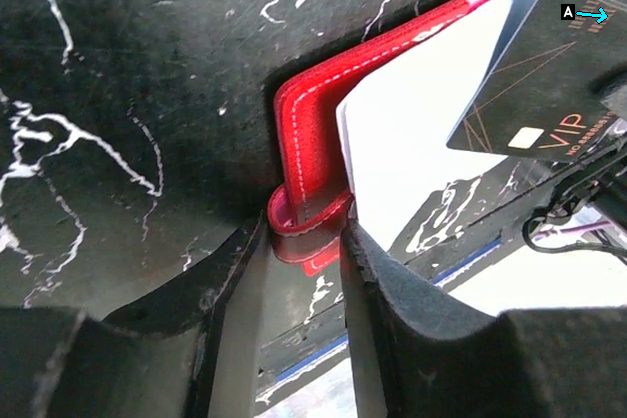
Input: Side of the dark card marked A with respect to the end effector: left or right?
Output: right
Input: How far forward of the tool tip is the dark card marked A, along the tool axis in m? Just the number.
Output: 0.031
